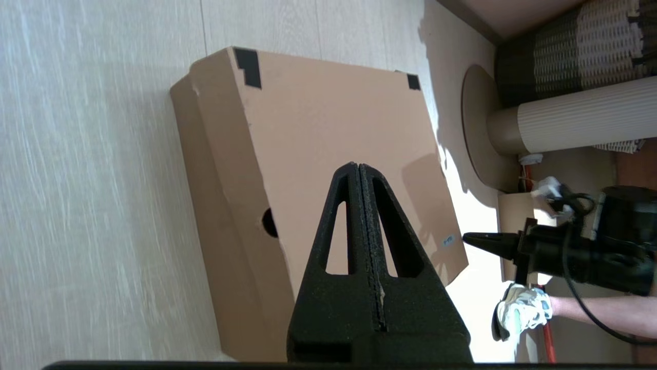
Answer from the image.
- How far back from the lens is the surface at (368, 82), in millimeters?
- Roughly 367 mm.
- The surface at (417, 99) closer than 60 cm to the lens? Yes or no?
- Yes.
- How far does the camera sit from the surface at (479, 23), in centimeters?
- Roughly 89.9 cm.
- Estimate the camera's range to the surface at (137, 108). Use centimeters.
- Roughly 29.4 cm.
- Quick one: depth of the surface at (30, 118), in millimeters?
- Roughly 240 mm.
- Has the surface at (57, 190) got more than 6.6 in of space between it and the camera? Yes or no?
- Yes.
